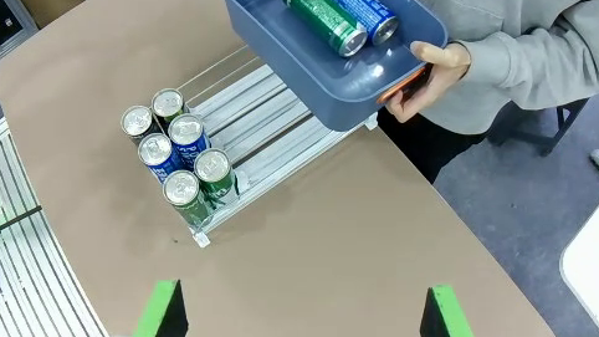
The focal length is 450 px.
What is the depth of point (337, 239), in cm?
72.7
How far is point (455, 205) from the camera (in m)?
1.699
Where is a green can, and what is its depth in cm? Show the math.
Location: (326, 18)
Edge pixels: (312, 29), (336, 3)
Size in pixels = sqrt((336 - 312)^2 + (29 - 3)^2) = 35 px
True size ≈ 4.9 cm
Depth = focal length * true size / size in pixels = 450 * 4.9 / 35 = 63.0 cm
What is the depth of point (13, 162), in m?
0.923
